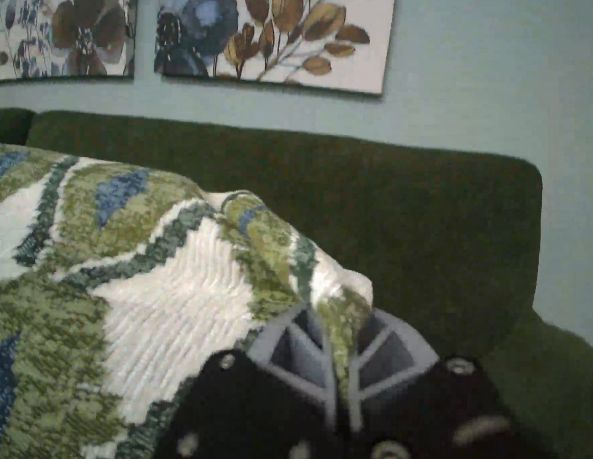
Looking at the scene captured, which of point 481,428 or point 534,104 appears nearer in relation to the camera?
point 481,428

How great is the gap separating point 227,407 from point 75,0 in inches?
49.28

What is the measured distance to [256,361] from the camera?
84 mm

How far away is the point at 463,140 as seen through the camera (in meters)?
0.756

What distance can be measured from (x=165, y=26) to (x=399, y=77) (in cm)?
63.0

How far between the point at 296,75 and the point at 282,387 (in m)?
0.824

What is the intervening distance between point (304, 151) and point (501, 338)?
1.356ft

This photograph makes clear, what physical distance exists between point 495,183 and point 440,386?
0.503m

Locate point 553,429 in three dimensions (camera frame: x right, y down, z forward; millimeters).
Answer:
(216, 179, 228)

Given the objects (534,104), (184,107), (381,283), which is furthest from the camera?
(184,107)

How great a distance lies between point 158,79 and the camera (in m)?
0.892

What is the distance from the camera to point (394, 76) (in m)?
0.749

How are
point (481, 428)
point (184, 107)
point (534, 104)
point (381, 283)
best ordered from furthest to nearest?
point (184, 107) → point (534, 104) → point (381, 283) → point (481, 428)

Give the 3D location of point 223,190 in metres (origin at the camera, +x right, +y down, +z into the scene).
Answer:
(-0.117, -0.060, 0.524)

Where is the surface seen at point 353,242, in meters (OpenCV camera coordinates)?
(0.081, 0.021, 0.474)

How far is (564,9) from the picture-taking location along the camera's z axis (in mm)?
595

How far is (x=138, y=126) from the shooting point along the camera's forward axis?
59.9 centimetres

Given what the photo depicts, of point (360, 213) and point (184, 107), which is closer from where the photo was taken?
point (360, 213)

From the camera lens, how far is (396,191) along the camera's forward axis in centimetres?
47.8

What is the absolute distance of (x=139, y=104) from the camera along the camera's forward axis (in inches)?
36.57

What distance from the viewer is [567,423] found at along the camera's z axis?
22.3 centimetres

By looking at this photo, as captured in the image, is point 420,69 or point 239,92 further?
point 239,92

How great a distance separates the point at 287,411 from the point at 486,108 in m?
0.871
